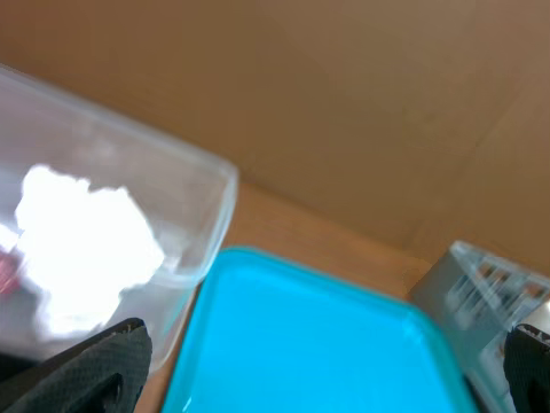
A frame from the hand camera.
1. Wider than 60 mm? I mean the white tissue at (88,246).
yes
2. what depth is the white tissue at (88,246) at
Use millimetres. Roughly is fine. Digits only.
279
